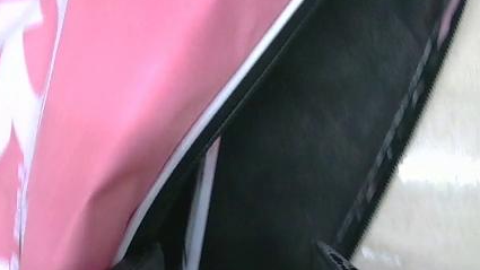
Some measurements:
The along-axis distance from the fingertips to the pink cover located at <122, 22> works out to 3.1 cm.
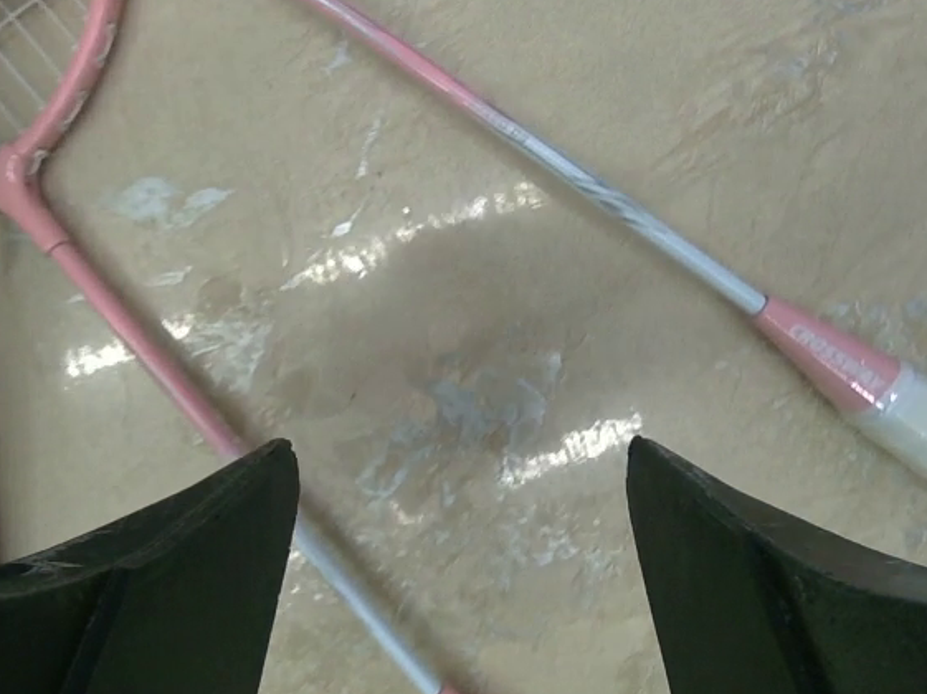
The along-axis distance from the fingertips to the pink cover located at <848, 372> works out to 4.4 cm.
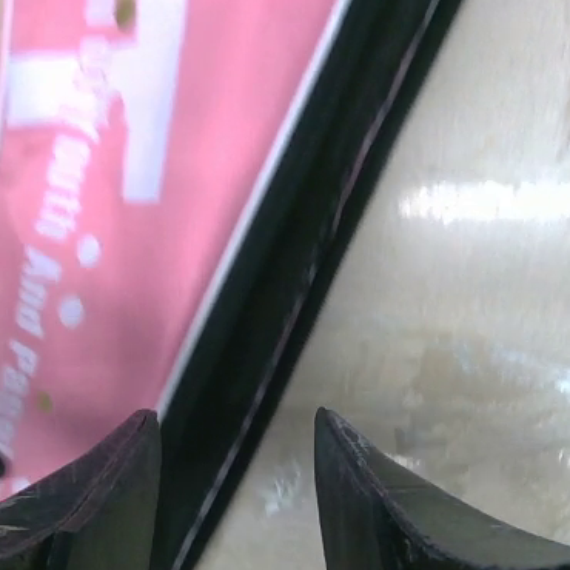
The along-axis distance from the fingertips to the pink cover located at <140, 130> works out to 11.8 cm.
